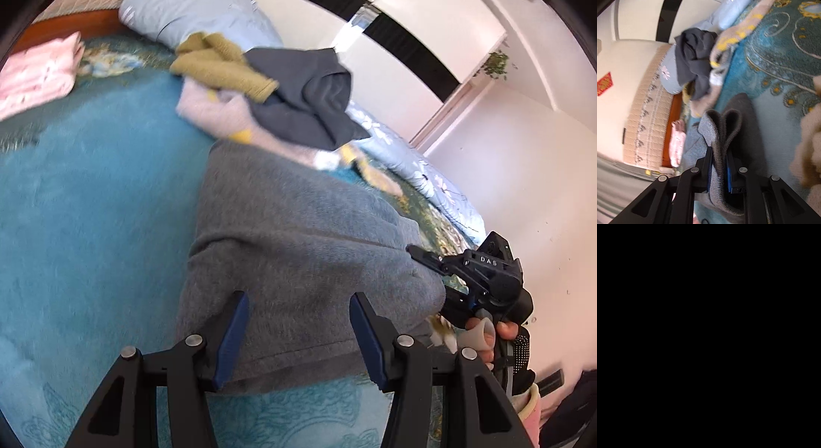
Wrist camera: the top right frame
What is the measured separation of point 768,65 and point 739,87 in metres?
0.08

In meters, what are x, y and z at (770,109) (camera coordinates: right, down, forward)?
(0.077, -0.005, 0.118)

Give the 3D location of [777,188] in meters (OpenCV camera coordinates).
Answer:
(0.045, 0.050, 0.044)

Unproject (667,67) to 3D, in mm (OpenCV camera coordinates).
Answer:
(-394, -422, 877)

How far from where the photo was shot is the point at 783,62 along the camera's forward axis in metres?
0.11

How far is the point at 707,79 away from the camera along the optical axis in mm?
273

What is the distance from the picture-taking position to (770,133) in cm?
10.8

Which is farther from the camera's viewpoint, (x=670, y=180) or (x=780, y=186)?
(x=670, y=180)

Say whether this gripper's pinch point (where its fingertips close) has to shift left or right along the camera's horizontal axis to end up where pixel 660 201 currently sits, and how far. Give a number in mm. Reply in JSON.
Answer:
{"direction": "left", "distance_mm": 41}

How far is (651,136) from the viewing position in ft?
3.10

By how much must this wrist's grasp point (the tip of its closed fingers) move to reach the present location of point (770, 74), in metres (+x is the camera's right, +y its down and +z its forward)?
(0.077, -0.104, 0.003)

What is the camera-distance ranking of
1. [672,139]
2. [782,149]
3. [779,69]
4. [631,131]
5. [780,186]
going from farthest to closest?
1. [631,131]
2. [672,139]
3. [779,69]
4. [782,149]
5. [780,186]

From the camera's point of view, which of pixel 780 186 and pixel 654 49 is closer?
pixel 780 186

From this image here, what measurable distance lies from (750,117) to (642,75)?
155.7cm

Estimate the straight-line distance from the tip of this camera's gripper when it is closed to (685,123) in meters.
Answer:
0.66

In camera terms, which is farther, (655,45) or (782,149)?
(655,45)

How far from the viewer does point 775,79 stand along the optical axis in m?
0.12

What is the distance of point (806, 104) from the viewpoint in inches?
2.77

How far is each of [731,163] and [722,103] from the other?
0.19 meters

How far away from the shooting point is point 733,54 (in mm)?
255

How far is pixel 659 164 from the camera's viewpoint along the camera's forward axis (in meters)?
0.90

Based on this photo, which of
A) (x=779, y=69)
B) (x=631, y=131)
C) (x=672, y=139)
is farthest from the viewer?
(x=631, y=131)

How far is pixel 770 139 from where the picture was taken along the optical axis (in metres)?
0.11

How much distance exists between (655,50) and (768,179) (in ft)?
6.66

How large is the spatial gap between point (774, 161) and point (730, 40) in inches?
10.04

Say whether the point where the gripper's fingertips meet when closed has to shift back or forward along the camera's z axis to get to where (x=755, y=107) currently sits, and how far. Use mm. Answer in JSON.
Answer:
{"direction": "forward", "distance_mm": 21}

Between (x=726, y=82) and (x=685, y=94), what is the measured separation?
0.17 m
